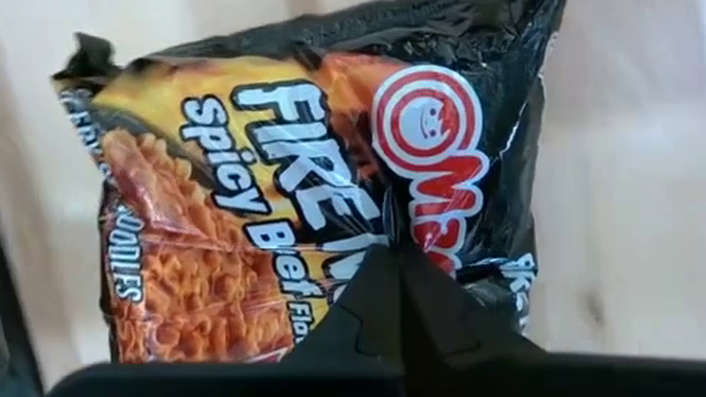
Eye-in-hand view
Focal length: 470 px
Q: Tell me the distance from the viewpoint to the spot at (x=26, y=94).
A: 149 mm
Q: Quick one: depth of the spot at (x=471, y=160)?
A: 97 mm
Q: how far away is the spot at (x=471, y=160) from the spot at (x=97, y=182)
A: 122 mm
